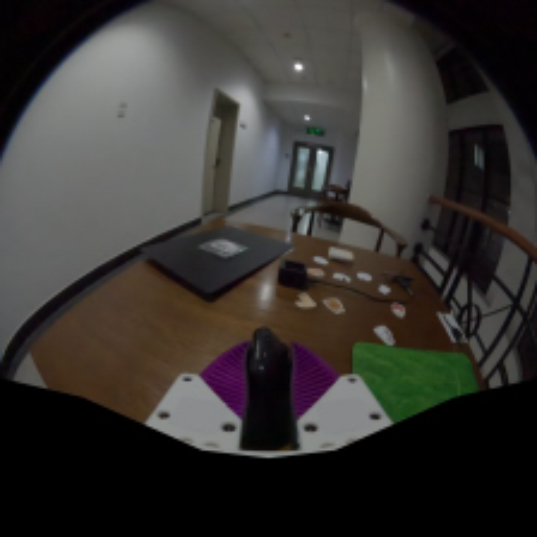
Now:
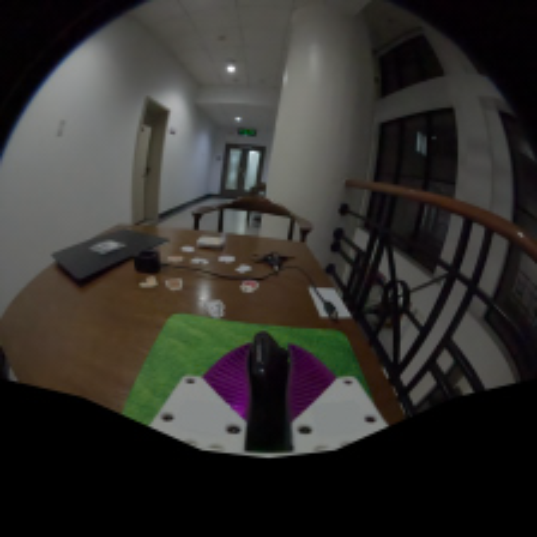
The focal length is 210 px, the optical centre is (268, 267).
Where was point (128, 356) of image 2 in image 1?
hidden
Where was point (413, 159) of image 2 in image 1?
[473, 173]
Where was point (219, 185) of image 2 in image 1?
[287, 183]
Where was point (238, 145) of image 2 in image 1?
[306, 143]
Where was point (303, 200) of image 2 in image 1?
[389, 210]
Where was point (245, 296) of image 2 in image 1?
[400, 321]
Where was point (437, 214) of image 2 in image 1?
[494, 234]
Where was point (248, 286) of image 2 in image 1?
[397, 310]
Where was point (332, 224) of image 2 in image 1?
[413, 238]
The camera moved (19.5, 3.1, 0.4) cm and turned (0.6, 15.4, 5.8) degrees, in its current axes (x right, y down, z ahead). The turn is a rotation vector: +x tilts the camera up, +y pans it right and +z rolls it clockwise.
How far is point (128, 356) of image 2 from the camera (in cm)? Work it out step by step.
In image 1: hidden, so can't triangulate
Depth by eye ≈ 19.0 cm
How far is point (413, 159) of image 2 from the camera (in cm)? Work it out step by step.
In image 1: (473, 173)
Lens distortion: too large to triangulate
Depth by eye ≈ 308.2 cm
